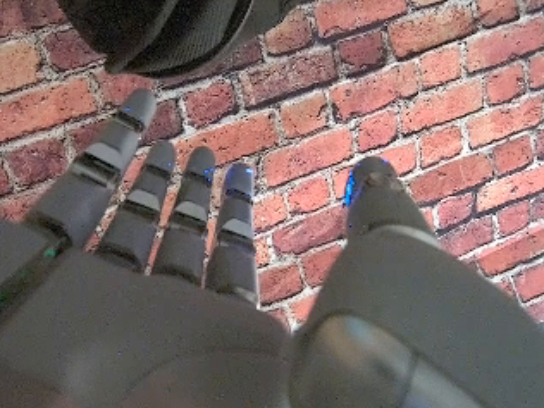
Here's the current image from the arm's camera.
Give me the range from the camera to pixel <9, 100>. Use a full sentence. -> Pixel <9, 100> has a depth from the camera of 53.5 cm.
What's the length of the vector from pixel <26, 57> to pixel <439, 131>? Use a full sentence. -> distance from pixel <26, 57> to pixel <439, 131> is roughly 75.4 cm
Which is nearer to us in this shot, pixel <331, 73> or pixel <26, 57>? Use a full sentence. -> Comparing pixel <331, 73> and pixel <26, 57>, the smaller distance from the camera belongs to pixel <26, 57>.
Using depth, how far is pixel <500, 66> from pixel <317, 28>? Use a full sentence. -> The estimated distance from pixel <317, 28> to pixel <500, 66> is 38.9 cm.
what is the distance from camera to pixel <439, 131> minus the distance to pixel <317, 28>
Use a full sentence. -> The range offset of pixel <439, 131> beyond pixel <317, 28> is 12.1 cm.
